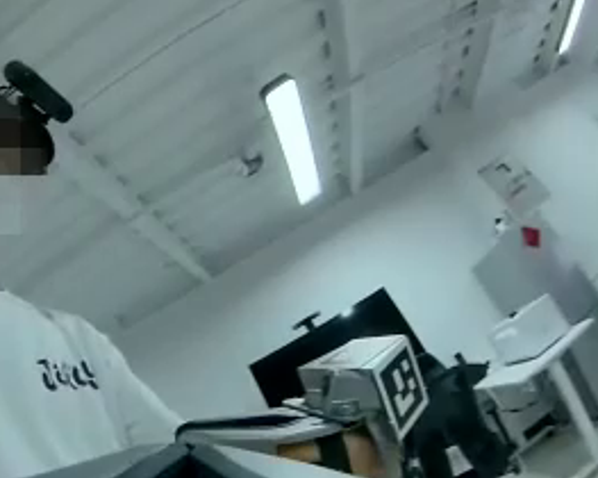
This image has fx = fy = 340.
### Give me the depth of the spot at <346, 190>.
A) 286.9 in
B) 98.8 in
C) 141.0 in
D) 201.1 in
C

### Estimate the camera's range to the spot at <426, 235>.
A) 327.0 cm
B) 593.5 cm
A

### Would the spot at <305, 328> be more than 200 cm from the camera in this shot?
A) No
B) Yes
B

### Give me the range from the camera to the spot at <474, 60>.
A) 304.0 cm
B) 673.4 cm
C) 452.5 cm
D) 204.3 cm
A

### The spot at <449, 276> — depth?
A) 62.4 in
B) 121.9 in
B

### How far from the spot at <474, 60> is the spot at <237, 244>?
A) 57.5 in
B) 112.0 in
B

